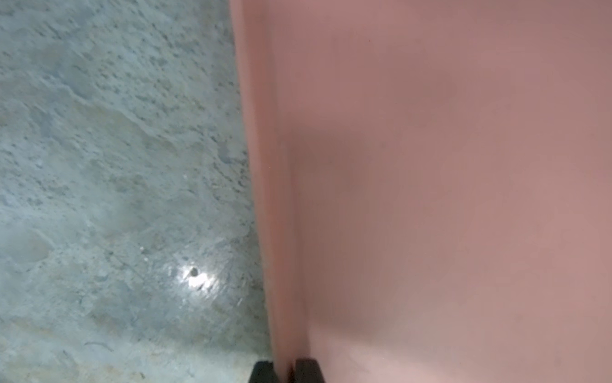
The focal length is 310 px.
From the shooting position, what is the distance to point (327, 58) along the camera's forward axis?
0.087m

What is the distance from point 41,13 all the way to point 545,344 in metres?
0.175

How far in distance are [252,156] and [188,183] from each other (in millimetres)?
20

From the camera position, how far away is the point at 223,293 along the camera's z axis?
3.77 inches

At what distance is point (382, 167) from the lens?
0.093 metres

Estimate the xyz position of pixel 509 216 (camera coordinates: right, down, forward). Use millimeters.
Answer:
(60, 7, 95)

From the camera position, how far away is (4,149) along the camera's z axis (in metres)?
0.085

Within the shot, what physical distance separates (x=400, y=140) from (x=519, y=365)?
8.1cm

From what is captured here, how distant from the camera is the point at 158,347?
10.1 centimetres

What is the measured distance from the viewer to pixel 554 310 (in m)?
0.100

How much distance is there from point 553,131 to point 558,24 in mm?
26

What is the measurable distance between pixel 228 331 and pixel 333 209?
51 millimetres

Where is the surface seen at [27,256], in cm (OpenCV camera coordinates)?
(-9.1, 2.0, 9.3)

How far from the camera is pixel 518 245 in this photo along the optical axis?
97 mm

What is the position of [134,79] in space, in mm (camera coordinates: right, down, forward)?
(-47, -29, 82)

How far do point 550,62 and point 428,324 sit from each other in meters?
0.079

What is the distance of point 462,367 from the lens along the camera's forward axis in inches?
4.14

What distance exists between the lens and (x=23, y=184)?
88mm
